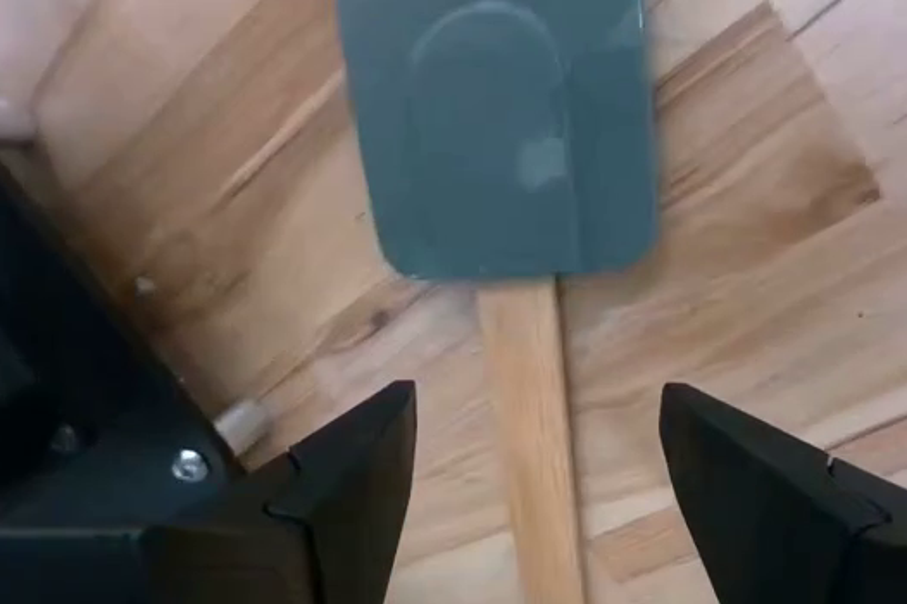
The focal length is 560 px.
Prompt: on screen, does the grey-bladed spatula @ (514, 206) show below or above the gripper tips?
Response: above

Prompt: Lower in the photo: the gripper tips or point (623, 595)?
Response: point (623, 595)

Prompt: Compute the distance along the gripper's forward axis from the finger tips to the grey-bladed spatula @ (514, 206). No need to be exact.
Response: about 26 millimetres

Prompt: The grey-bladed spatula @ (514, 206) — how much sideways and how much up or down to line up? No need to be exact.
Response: left by 3 millimetres; up by 36 millimetres

